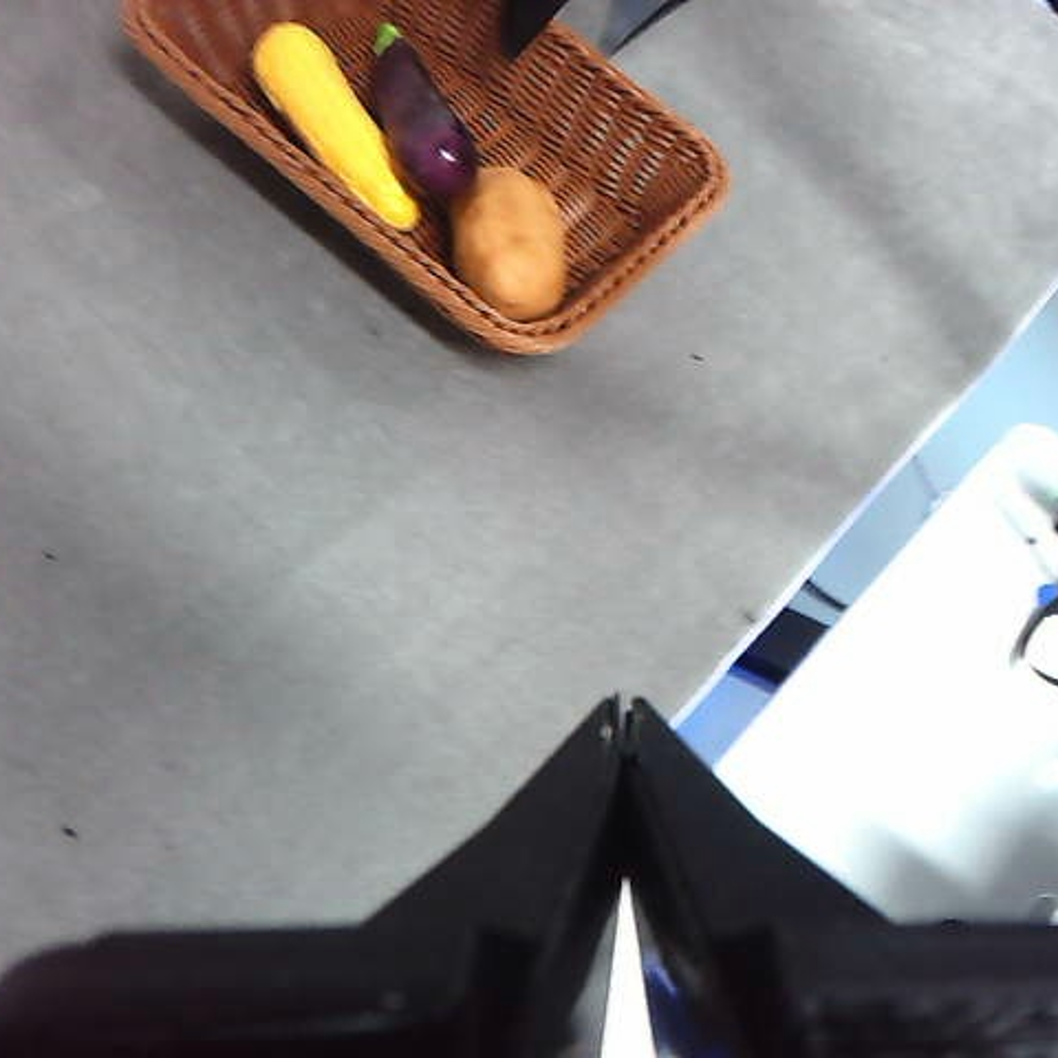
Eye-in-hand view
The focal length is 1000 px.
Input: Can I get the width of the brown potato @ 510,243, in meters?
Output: approximately 0.060 m
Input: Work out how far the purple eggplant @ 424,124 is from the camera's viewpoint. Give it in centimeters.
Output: approximately 51.7 cm
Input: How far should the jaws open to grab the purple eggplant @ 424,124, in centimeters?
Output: approximately 3.7 cm
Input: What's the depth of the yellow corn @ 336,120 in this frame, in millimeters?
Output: approximately 522 mm
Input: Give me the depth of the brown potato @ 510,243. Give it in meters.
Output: approximately 0.513 m
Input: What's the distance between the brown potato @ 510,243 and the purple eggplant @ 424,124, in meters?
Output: approximately 0.076 m
